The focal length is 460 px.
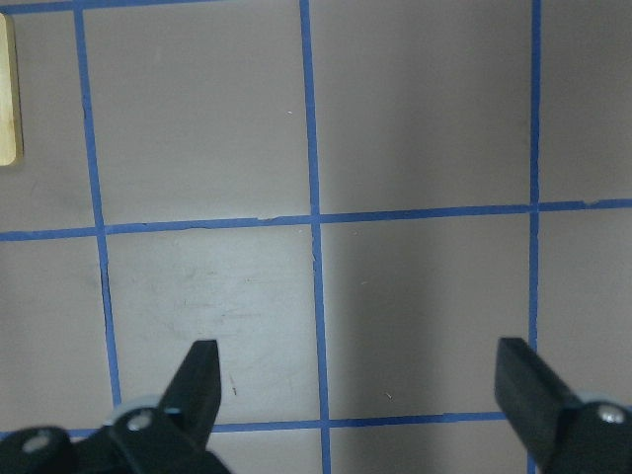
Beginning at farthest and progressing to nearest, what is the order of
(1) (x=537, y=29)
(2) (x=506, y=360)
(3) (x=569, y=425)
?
1. (1) (x=537, y=29)
2. (2) (x=506, y=360)
3. (3) (x=569, y=425)

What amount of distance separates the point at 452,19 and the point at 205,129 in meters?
0.28

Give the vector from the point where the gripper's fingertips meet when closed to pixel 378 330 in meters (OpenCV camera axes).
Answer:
(0.050, 0.068, 0.360)

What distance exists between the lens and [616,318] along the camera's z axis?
515 millimetres

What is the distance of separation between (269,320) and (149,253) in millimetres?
152

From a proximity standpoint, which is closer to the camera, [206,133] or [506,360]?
[506,360]

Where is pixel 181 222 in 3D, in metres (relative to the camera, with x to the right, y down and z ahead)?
(-0.157, -0.014, 0.506)

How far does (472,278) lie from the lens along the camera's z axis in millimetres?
511

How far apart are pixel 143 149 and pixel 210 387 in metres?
0.42

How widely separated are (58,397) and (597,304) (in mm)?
621

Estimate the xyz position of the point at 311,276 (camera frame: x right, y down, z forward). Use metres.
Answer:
(-0.014, 0.046, 0.512)

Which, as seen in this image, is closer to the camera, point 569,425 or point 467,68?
point 569,425

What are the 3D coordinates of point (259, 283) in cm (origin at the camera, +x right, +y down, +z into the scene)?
(-7.2, 5.4, 51.4)

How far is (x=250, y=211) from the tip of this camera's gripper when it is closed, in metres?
0.36

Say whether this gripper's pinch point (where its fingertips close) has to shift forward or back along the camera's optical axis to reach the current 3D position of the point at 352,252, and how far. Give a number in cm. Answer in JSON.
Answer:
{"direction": "forward", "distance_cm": 35.0}

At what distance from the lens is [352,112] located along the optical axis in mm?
492

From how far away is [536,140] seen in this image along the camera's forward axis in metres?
0.49

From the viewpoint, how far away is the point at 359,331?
1.703ft

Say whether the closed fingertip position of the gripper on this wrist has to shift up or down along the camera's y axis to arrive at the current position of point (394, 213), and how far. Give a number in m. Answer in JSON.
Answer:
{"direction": "up", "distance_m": 0.062}

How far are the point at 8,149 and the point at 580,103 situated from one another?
0.61 m

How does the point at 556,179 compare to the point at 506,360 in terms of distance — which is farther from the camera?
the point at 556,179

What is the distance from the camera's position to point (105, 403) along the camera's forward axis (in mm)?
531

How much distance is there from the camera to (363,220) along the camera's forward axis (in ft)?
1.66

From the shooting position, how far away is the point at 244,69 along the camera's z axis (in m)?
0.49

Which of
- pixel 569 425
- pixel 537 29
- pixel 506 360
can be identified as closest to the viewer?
pixel 569 425

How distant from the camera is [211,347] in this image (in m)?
0.14

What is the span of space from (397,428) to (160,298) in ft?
1.01
